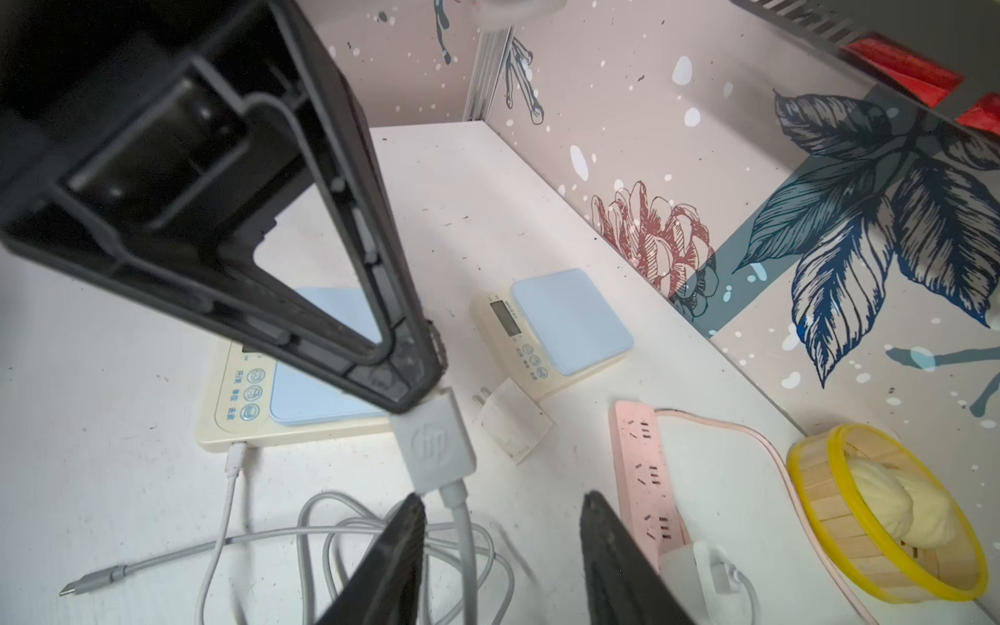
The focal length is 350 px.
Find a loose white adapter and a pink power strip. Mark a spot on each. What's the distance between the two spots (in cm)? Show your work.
Loose white adapter: pixel (514, 420), depth: about 30.2 cm
Pink power strip: pixel (645, 476), depth: about 33.5 cm
Difference in the image plane: about 14.0 cm
Depth difference = 33.5 - 30.2 = 3.3 cm
Distance = sqrt(difference in the image plane^2 + depth difference^2) = sqrt(14.0^2 + 3.3^2) = 14.4 cm
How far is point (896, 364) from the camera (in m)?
0.443
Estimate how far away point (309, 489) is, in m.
0.270
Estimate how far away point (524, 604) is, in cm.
27.1
